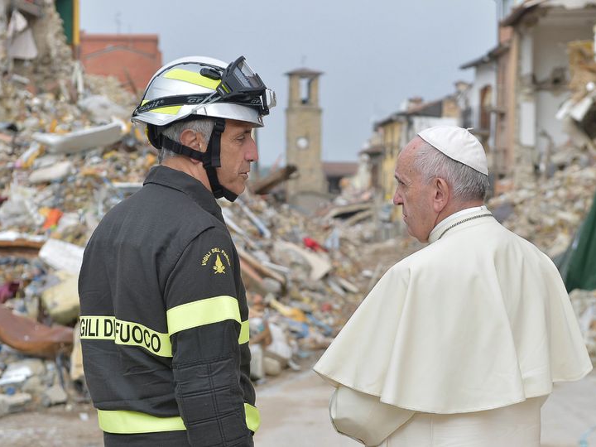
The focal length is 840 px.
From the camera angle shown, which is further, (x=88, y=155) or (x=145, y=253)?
(x=88, y=155)

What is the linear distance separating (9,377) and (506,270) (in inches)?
259

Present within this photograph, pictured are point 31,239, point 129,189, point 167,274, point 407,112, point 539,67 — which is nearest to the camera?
point 167,274

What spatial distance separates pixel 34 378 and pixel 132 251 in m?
6.27

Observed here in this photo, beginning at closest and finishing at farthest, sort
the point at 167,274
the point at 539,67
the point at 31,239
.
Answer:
the point at 167,274 → the point at 31,239 → the point at 539,67

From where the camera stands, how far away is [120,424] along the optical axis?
7.88 feet

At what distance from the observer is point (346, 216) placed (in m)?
56.9

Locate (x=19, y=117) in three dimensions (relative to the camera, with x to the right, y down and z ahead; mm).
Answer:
(-5893, -2252, 18085)

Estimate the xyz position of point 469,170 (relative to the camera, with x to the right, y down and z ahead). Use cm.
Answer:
(53, -16, 257)

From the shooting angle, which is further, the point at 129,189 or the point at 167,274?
the point at 129,189

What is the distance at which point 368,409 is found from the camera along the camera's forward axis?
255 centimetres

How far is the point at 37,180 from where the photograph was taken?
14.1m

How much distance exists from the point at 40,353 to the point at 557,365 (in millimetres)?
6538

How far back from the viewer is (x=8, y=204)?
13091 mm

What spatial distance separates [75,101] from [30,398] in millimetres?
14552

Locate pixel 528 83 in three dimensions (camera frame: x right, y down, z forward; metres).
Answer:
(9.88, -6.01, 35.82)

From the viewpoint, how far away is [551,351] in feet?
8.89

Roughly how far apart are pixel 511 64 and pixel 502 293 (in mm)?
35659

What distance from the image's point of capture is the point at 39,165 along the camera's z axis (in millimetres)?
14774

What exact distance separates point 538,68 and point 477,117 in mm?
5955

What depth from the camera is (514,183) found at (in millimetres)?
34542

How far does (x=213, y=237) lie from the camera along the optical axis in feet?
7.61

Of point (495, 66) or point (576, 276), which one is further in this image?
point (495, 66)
